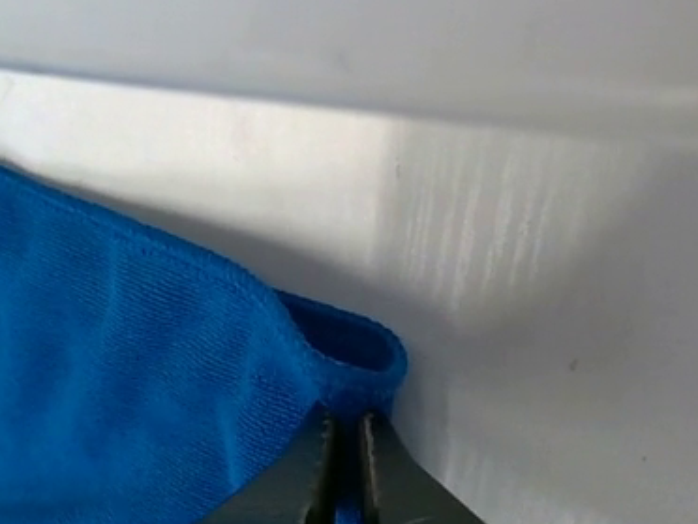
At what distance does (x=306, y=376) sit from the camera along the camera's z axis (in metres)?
0.144

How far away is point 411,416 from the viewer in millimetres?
152

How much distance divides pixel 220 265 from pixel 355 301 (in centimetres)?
3.3

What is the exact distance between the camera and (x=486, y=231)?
0.448ft

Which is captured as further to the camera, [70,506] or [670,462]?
[70,506]

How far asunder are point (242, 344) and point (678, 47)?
104 millimetres

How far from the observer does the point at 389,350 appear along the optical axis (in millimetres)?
146

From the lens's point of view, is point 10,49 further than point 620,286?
Yes

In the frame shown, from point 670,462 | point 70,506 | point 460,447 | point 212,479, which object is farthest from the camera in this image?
point 70,506

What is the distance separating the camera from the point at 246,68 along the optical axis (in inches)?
6.34

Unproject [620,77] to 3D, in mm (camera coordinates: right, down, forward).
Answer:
(44, -30, 120)

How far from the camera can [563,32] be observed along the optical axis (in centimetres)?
12.4

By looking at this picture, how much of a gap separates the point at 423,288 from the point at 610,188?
0.136 ft

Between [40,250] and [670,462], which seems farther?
[40,250]

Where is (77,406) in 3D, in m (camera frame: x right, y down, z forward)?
(-0.079, 0.041, 0.202)

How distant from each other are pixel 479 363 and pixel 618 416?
0.091 feet

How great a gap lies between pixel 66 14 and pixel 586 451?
0.165 meters

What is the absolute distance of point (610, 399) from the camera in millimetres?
128

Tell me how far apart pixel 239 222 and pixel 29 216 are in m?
0.073

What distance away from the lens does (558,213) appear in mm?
128

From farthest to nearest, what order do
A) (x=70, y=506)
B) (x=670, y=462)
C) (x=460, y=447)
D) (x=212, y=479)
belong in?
(x=70, y=506)
(x=212, y=479)
(x=460, y=447)
(x=670, y=462)

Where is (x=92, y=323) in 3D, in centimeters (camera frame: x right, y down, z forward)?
(-7.0, 1.7, 19.3)

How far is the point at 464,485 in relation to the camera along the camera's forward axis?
5.80 inches
